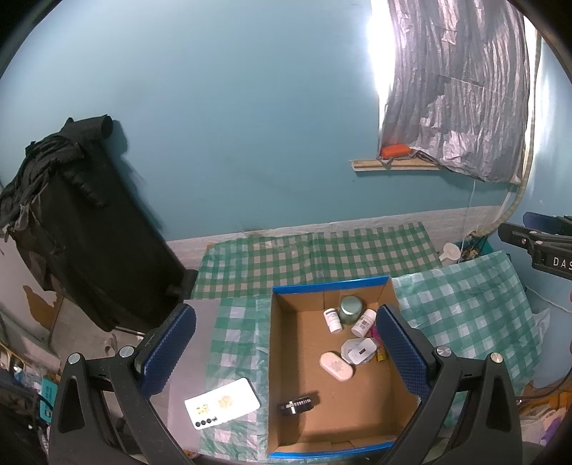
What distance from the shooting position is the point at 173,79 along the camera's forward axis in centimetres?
53.9

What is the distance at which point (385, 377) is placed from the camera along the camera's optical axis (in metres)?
0.339

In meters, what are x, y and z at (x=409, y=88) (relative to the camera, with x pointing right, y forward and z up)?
(0.473, 0.584, 0.577)

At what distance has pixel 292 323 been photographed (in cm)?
45.9

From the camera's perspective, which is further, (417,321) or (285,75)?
(285,75)

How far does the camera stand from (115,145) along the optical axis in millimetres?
691

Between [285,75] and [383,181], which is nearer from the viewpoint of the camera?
[285,75]

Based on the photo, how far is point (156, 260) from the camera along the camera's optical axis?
1048 mm

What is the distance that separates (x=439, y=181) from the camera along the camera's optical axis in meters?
0.832

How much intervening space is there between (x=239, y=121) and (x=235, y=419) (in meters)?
0.862

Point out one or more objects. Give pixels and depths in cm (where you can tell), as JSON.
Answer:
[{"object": "tabletop", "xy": [200, 321]}, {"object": "green-and-white checked cloth", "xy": [315, 257], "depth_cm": 96.7}, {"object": "open cardboard box", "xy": [282, 357]}, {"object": "bottle labels", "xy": [333, 319], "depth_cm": 42.4}, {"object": "white card", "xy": [221, 402], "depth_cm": 34.7}]

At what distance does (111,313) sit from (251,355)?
868 mm

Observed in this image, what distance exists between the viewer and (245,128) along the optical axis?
70.8 centimetres

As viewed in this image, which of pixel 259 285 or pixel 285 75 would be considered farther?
pixel 259 285

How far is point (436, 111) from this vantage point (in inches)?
24.95

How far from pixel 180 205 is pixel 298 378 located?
0.909m

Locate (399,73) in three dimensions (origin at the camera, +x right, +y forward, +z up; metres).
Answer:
(0.417, 0.540, 0.605)

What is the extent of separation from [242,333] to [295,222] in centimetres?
67.8
